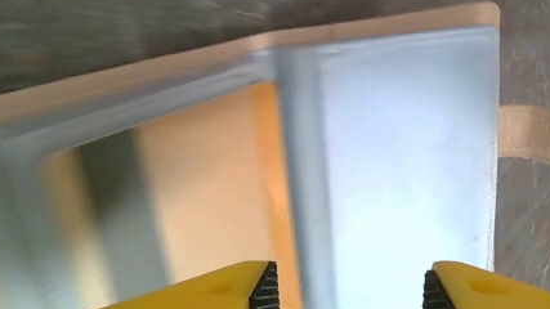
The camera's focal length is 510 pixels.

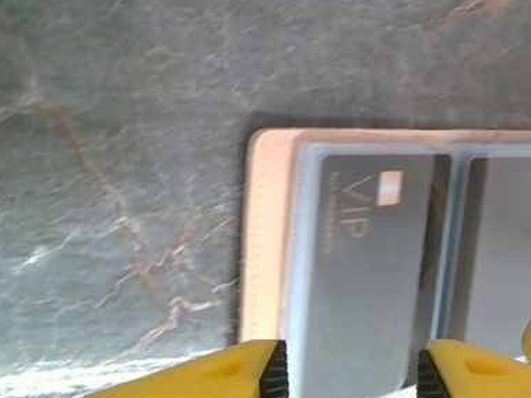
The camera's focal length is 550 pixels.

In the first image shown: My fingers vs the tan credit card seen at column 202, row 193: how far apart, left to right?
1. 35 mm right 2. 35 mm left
2.
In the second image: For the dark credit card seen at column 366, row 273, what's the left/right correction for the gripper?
5 mm right
